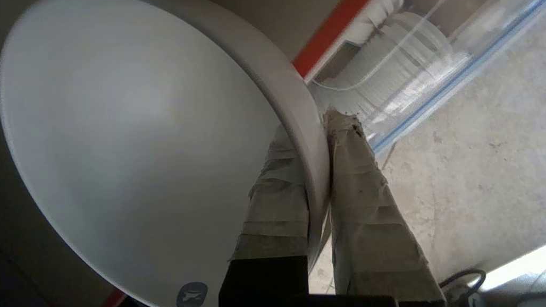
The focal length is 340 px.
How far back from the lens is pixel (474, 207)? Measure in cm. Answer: 63.3 cm
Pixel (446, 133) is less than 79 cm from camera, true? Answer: yes
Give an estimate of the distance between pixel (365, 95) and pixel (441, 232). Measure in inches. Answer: 18.3 in
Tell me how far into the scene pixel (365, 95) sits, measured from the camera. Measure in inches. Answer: 14.0 in
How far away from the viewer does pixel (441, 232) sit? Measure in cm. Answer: 68.0 cm
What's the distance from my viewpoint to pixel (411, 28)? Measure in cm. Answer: 33.0 cm
